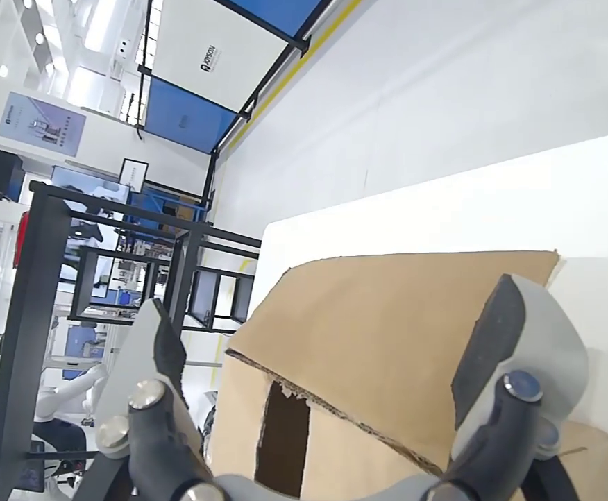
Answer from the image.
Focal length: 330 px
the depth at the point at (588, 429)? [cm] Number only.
17.6
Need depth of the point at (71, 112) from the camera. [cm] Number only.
337.4
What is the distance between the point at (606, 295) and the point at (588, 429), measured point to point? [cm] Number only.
8.5
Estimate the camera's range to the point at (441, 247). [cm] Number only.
33.5
